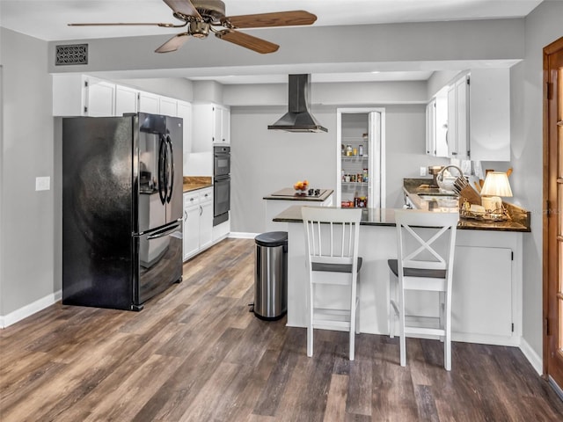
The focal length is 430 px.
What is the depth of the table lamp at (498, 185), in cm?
319.1
